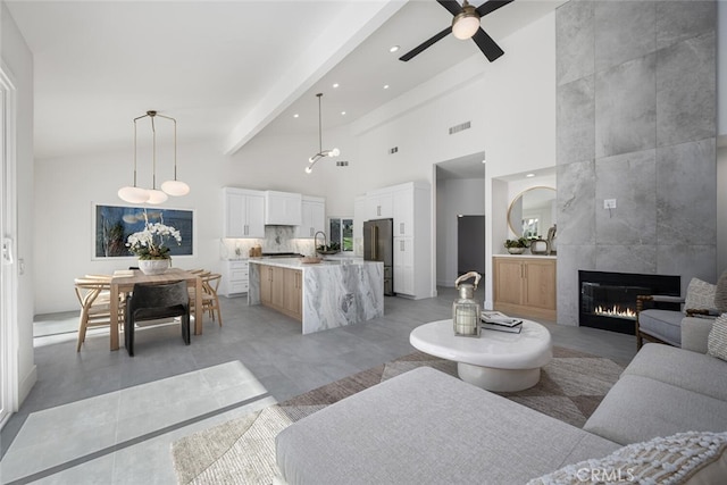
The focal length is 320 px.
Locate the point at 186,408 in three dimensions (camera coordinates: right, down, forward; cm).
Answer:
(-125, 117, 225)

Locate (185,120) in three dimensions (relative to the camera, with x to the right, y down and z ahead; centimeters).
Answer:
(-288, -197, 513)

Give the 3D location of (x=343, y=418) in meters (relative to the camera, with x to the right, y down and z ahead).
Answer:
(-0.07, 0.63, 1.13)

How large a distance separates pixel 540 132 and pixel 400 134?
3.34m

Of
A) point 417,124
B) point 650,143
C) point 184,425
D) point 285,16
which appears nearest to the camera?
point 184,425

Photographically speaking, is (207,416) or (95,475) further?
(207,416)

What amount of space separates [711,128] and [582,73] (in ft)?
5.18

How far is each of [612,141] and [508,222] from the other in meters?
2.07

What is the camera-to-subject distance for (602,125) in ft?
13.3

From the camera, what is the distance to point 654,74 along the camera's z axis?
3.66 m

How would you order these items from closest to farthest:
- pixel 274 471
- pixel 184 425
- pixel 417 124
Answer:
pixel 274 471 → pixel 184 425 → pixel 417 124

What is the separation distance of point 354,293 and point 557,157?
3461 millimetres

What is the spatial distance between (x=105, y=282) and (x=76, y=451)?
2584 millimetres

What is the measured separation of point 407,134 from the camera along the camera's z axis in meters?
7.27

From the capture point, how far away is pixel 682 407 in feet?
4.29

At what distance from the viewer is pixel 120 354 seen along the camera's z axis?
10.9 feet

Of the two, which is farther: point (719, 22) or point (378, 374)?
point (719, 22)

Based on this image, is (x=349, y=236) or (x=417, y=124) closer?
(x=417, y=124)

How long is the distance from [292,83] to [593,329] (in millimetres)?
5029

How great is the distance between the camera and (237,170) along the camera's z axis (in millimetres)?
7535

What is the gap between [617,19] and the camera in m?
3.92

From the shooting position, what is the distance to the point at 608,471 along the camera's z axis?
58cm

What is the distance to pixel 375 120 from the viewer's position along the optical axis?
25.5 ft
